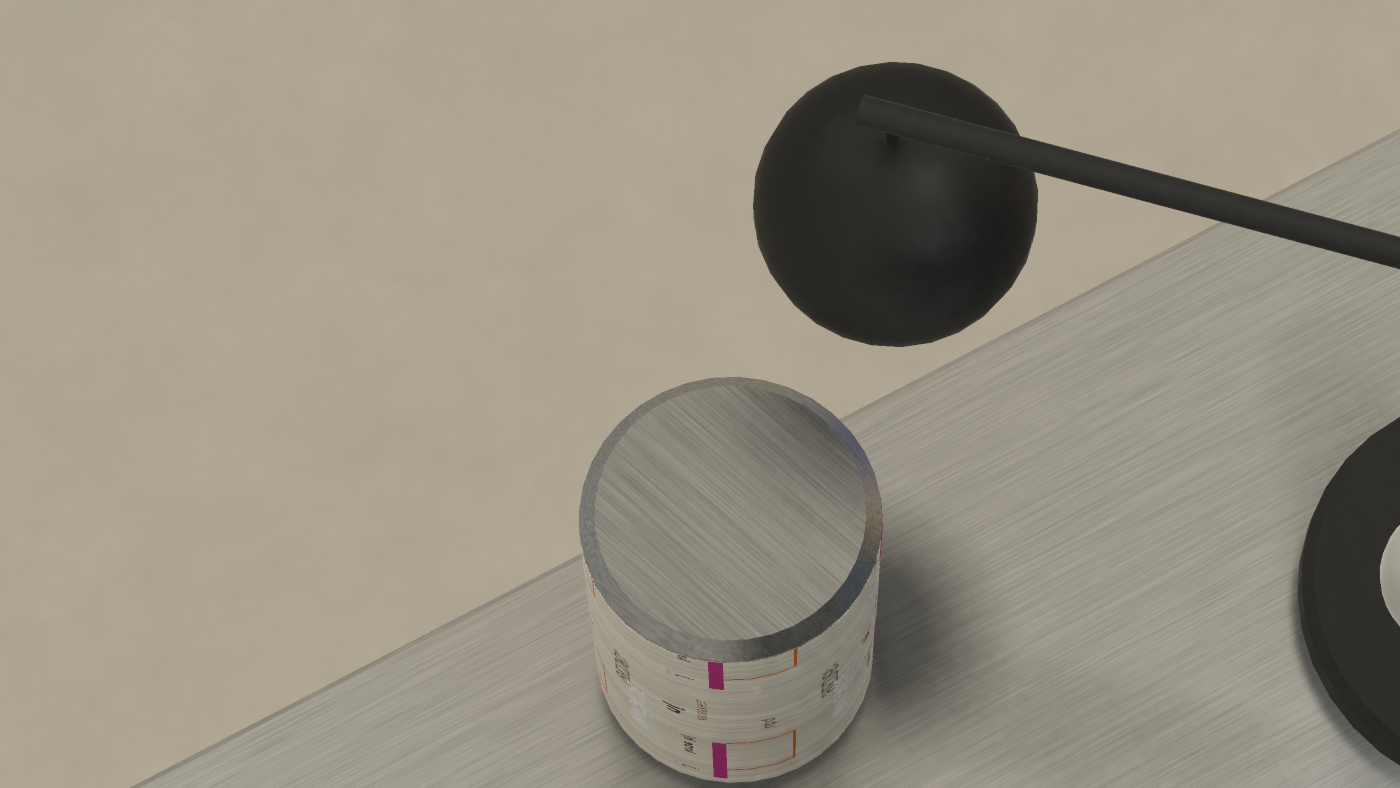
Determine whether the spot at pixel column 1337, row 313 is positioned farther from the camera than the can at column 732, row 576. Yep.
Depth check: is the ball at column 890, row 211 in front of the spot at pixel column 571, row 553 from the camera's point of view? Yep.
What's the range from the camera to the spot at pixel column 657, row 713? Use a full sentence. By my estimate, the spot at pixel column 657, row 713 is 98.5 centimetres from the camera.
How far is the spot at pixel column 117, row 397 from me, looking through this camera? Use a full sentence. Measured from the camera, the spot at pixel column 117, row 397 is 185.6 centimetres away.
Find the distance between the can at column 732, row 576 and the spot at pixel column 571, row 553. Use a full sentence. As the crow flies, the can at column 732, row 576 to the spot at pixel column 571, row 553 is 89.1 centimetres.
